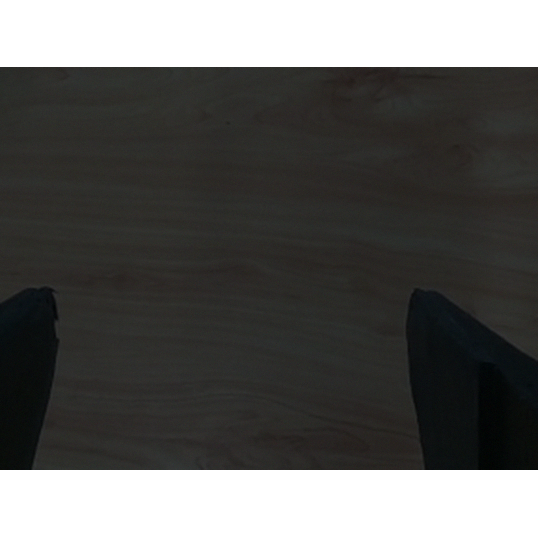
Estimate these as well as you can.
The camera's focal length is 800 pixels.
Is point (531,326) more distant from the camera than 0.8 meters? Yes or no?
no
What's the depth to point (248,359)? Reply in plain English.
From the viewpoint of this photo, point (248,359) is 0.394 meters away.
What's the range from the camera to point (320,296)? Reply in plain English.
In camera coordinates, point (320,296) has a depth of 0.390 meters.
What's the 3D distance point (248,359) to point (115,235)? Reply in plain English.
The distance separating point (248,359) and point (115,235) is roughly 0.097 meters.
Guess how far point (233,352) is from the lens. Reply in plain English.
The depth of point (233,352) is 0.396 meters.
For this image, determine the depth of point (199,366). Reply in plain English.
The camera depth at point (199,366) is 0.399 meters.
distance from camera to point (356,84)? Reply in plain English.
The range from the camera to point (356,84) is 0.402 meters.
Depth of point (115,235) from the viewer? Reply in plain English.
Along the camera's viewing axis, point (115,235) is 0.421 meters out.
